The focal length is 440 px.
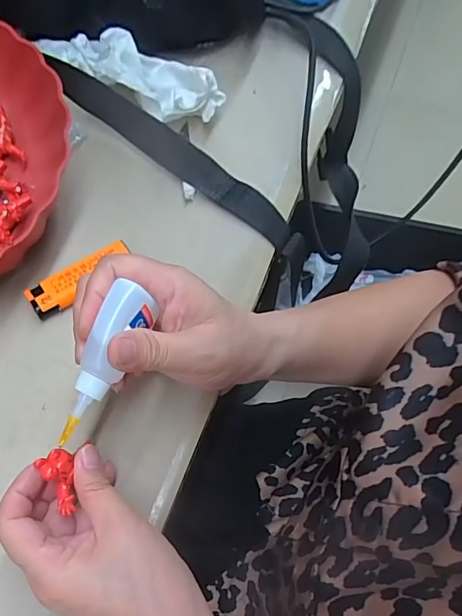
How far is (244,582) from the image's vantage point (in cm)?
32.8

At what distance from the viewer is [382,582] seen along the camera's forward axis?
0.196 meters

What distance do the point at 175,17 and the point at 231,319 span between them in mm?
319

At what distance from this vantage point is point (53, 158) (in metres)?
0.365

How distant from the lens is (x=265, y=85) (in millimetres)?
477

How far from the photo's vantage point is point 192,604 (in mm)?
184

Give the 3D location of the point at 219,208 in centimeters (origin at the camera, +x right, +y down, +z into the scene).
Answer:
(-1.5, -6.4, 38.7)

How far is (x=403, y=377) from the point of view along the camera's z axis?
0.259m

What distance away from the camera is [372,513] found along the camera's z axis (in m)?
0.218

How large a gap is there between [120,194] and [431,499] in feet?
1.024

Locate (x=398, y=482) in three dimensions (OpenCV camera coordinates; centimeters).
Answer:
(8.2, 9.1, 21.8)

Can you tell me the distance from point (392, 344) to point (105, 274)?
20.5 centimetres

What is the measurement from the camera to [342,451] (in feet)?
0.854

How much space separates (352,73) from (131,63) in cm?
20.3

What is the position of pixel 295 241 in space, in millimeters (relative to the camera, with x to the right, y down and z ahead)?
(44, -38, 389)

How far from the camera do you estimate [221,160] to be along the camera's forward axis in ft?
1.322
